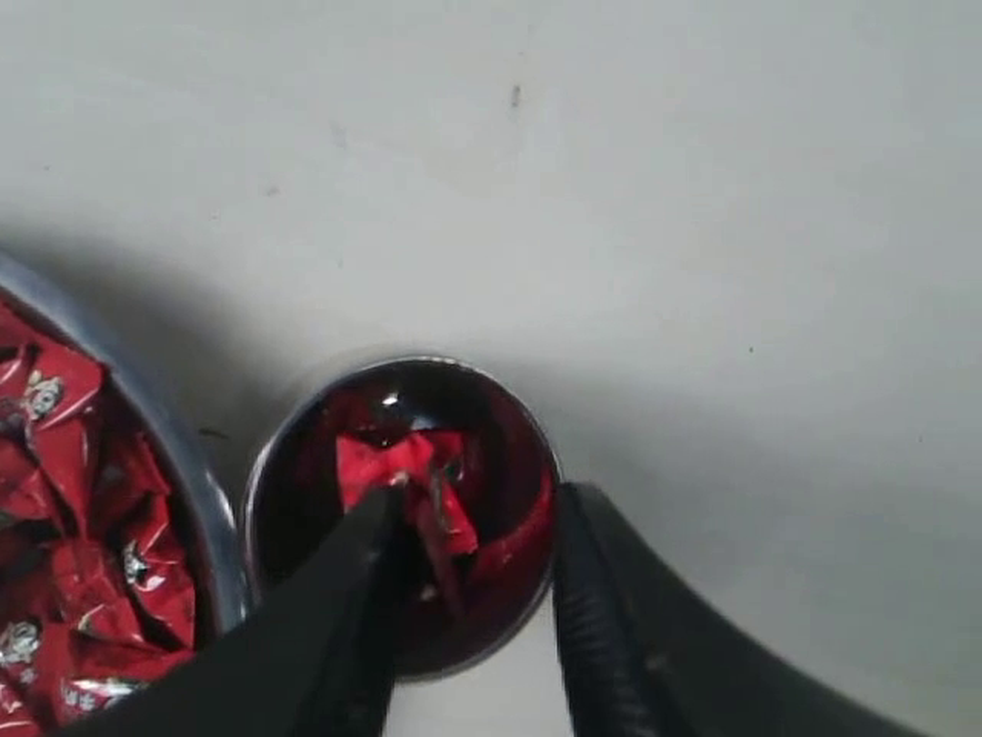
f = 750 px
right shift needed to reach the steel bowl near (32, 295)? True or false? false
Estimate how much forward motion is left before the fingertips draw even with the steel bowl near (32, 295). 7.1 centimetres
